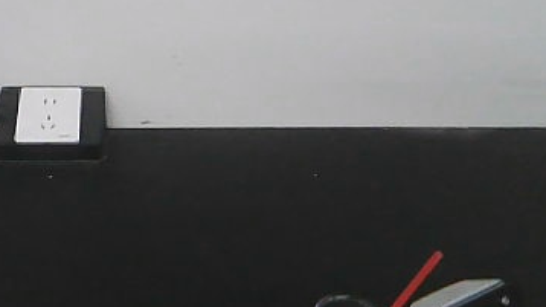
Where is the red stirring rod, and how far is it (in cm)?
(400, 303), 55.6 cm
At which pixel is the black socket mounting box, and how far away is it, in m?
(93, 145), 1.017 m
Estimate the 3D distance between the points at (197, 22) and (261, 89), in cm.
13.9
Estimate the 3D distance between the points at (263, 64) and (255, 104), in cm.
6.3
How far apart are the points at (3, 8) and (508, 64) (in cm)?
71.6
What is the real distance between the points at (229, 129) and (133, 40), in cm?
19.1
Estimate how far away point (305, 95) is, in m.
1.079
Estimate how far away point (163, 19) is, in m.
1.032
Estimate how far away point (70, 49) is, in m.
1.046
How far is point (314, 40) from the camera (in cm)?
104.4
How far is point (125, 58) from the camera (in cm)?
105.6
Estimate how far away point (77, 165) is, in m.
1.002
